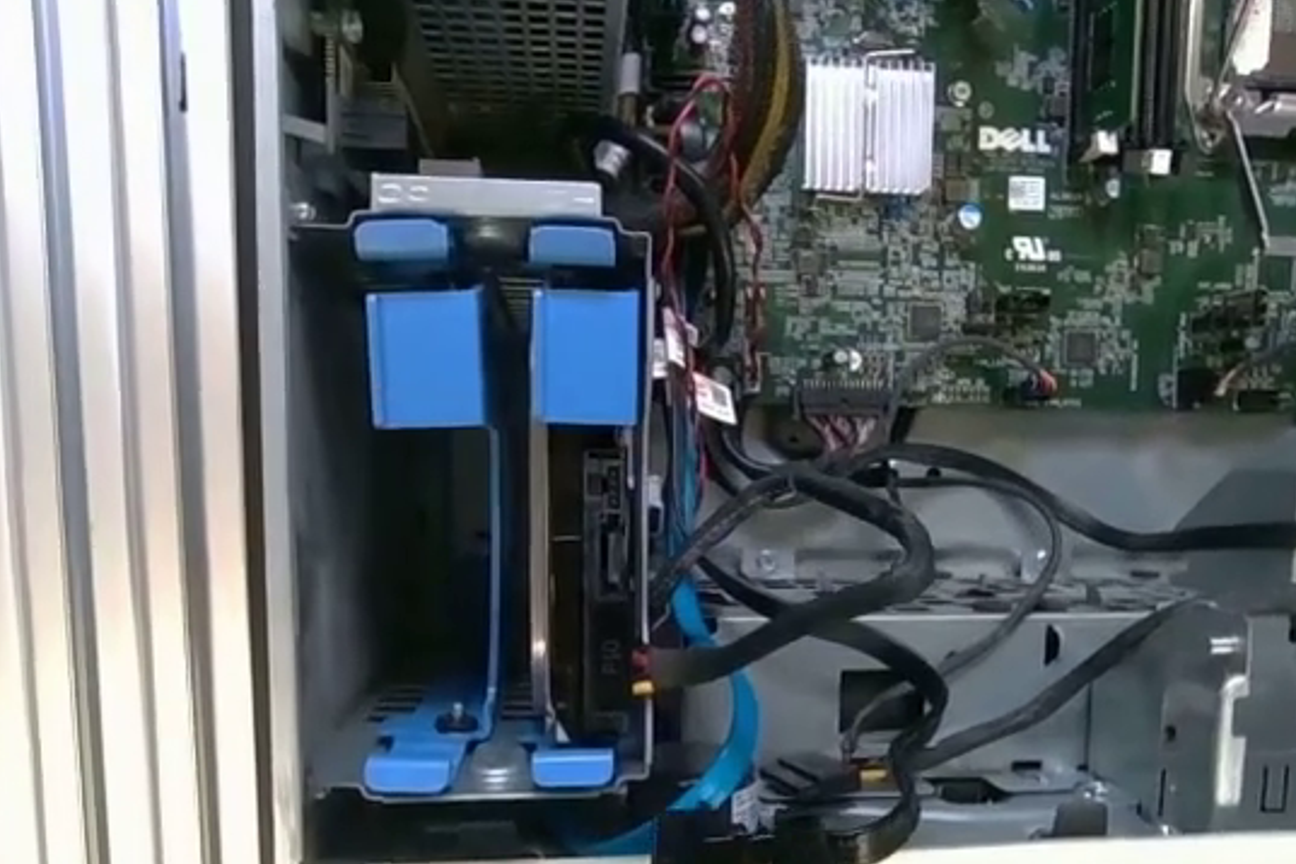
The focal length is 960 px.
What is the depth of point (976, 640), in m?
0.261
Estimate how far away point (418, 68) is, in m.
0.232
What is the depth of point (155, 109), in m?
0.321
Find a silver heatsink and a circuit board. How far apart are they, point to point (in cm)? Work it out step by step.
Silver heatsink: at (867, 136), depth ≈ 31.6 cm
Circuit board: at (1135, 278), depth ≈ 33.8 cm
Offset in the image plane ≈ 10.8 cm
Depth offset = 33.8 - 31.6 = 2.2 cm
Total distance = sqrt(offset in the image plane^2 + depth offset^2) = sqrt(10.8^2 + 2.2^2) = 11.0 cm
